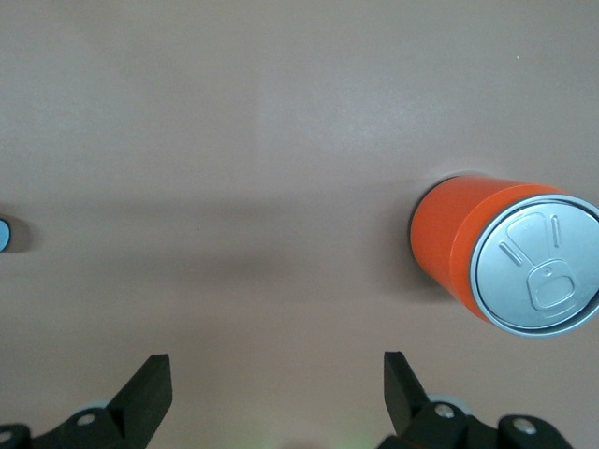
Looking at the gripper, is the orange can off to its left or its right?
right
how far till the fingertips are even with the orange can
around 23.1 centimetres
